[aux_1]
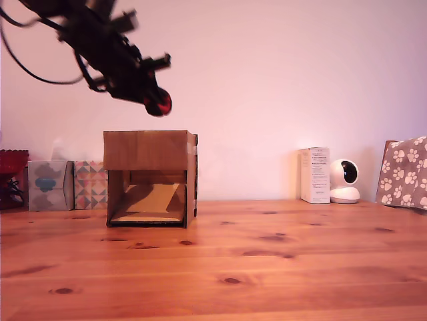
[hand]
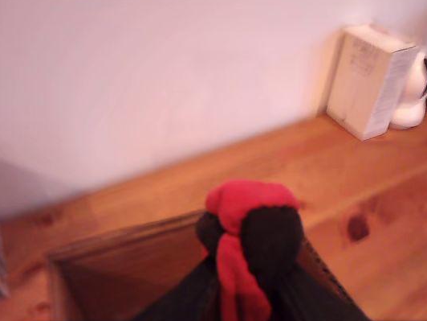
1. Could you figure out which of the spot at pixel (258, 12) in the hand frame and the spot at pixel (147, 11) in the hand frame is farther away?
spot at pixel (258, 12) in the hand frame
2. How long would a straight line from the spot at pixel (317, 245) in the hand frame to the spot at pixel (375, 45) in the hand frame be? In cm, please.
28.1
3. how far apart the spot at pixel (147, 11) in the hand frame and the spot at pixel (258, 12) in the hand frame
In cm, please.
13.2
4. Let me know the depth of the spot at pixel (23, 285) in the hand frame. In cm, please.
36.3
